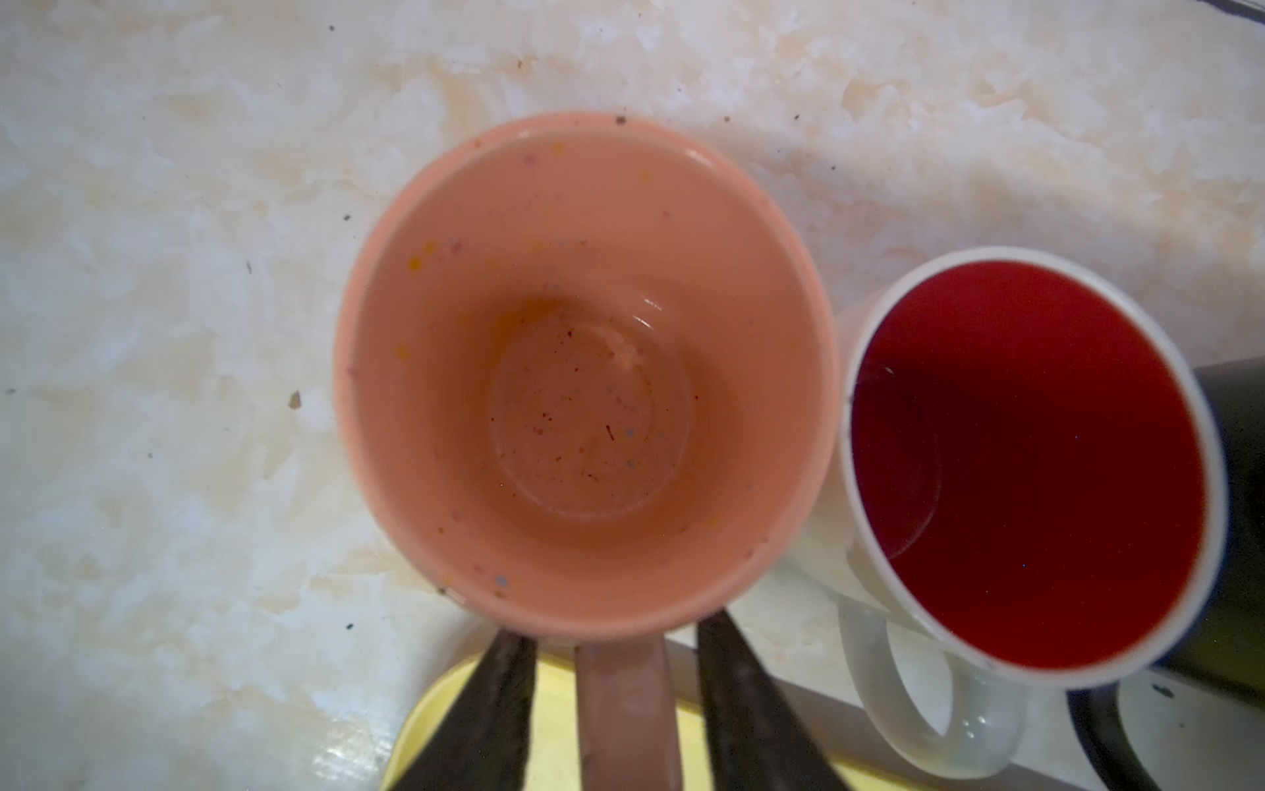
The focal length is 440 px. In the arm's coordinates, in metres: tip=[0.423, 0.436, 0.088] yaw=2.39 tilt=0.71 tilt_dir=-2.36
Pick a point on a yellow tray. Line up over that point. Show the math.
Yellow tray: pixel (555, 743)
Spot straight below the gripper: (608, 628)
Offset right in the picture ≈ -0.017 m
Offset up in the picture ≈ -0.050 m
Picture right, in the arm's axes = (cos(yaw), sin(yaw)) = (cos(2.39), sin(2.39)) = (-0.731, 0.683)
Picture up, in the arm's axes = (-sin(yaw), cos(yaw)) = (-0.683, -0.731)
Move = offset right × picture right + offset up × picture up = -0.017 × (-0.731, 0.683) + (-0.050) × (-0.683, -0.731) = (0.047, 0.025) m
New position = tip + move = (0.423, 0.436) + (0.047, 0.025) = (0.470, 0.461) m
Distance to move = √(0.047² + 0.025²) = 0.053 m
Already lined up (within 0.02 m)? 0.053 ≥ 0.02, so no
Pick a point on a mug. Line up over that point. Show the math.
Mug: pixel (1016, 523)
Spot straight below the gripper: (608, 628)
Offset right in the picture ≈ 0.118 m
Offset up in the picture ≈ 0.017 m
Picture right, in the arm's axes = (cos(yaw), sin(yaw)) = (cos(2.39), sin(2.39)) = (-0.731, 0.683)
Picture up, in the arm's axes = (-sin(yaw), cos(yaw)) = (-0.683, -0.731)
Move = offset right × picture right + offset up × picture up = 0.118 × (-0.731, 0.683) + 0.017 × (-0.683, -0.731) = (-0.098, 0.068) m
New position = tip + move = (0.423, 0.436) + (-0.098, 0.068) = (0.325, 0.504) m
Distance to move = √((-0.098)² + 0.068²) = 0.119 m
Already lined up (within 0.02 m)? 0.119 ≥ 0.02, so no
